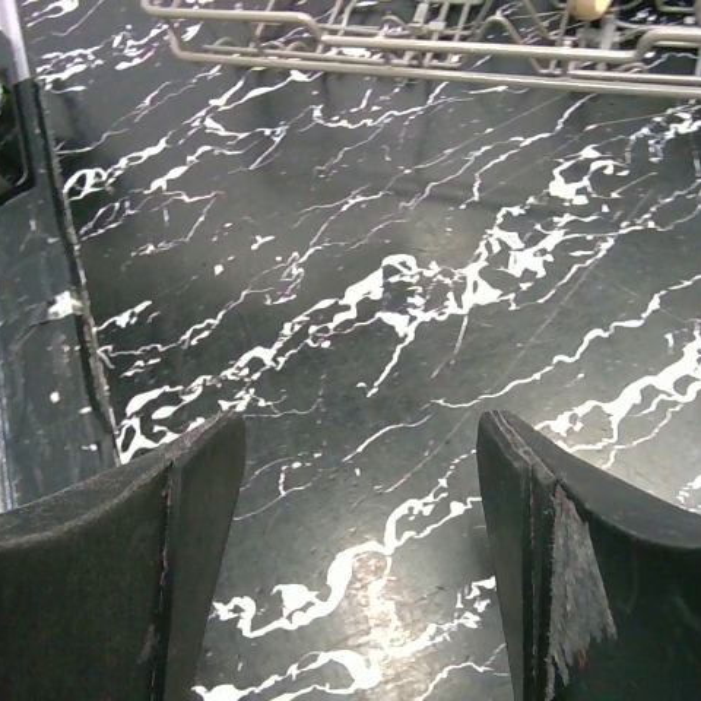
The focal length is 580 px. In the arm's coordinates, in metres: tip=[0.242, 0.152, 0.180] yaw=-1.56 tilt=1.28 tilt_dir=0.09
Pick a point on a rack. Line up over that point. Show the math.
Rack: pixel (646, 47)
Where the gripper would land: (442, 507)
Gap right in the image ~ 0.115 m
Gap up in the image ~ 0.192 m
Image right, in the arm's axes = (cos(yaw), sin(yaw)) = (cos(-1.56), sin(-1.56)) = (0.011, -1.000)
Image up, in the arm's axes = (-sin(yaw), cos(yaw)) = (1.000, 0.011)
Move = gap right * image right + gap up * image up = 0.115 * (0.011, -1.000) + 0.192 * (1.000, 0.011) = (0.193, -0.113) m
Goal = tip + move = (0.242, 0.152) + (0.193, -0.113) = (0.435, 0.039) m
Length of the move = sqrt(0.193**2 + (-0.113)**2) = 0.224 m
Lined up before the move (within 0.02 m)? 0.224 >= 0.02, so no
